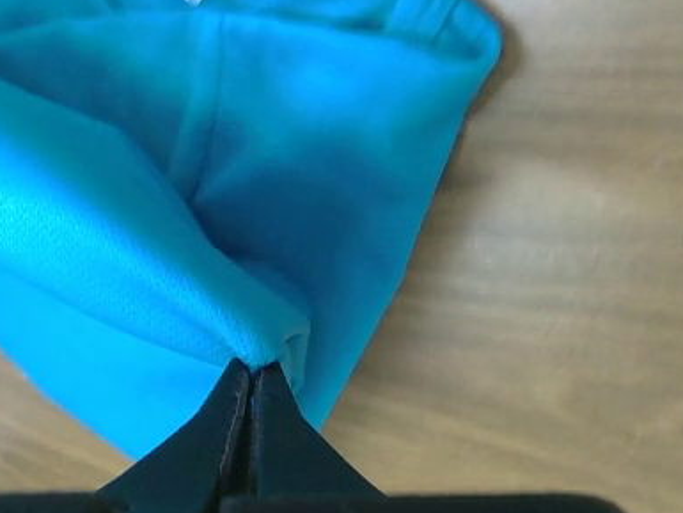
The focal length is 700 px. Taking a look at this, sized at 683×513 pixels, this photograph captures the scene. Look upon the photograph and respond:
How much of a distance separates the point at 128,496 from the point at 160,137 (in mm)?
180

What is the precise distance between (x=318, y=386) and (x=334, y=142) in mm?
74

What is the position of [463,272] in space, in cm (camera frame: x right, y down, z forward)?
(3.7, 0.5, 21.8)

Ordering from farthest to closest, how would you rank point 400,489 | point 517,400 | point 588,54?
point 400,489 > point 517,400 > point 588,54

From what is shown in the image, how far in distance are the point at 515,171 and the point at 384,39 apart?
0.05 m

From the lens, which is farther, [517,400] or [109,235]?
[517,400]

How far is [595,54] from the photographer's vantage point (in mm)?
179

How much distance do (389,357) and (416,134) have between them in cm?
8.2

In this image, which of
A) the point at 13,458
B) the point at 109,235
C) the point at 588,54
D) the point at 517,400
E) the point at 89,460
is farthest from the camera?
the point at 13,458

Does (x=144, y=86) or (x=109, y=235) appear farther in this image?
(x=144, y=86)

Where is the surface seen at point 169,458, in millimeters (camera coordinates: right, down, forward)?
(-22, 26, 88)

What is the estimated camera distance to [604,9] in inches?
6.89

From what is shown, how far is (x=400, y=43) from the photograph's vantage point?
19.4 centimetres

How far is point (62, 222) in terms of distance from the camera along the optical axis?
0.15 metres

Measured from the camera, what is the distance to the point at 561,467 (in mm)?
224

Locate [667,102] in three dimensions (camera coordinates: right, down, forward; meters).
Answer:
(0.078, -0.037, 0.175)

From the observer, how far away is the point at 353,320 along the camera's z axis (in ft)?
0.71

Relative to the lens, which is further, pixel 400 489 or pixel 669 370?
pixel 400 489

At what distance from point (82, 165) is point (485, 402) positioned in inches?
5.73

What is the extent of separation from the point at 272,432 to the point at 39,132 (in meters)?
0.11

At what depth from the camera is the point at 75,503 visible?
0.109 ft

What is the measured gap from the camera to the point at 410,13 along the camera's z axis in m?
0.19

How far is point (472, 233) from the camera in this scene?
0.21 metres
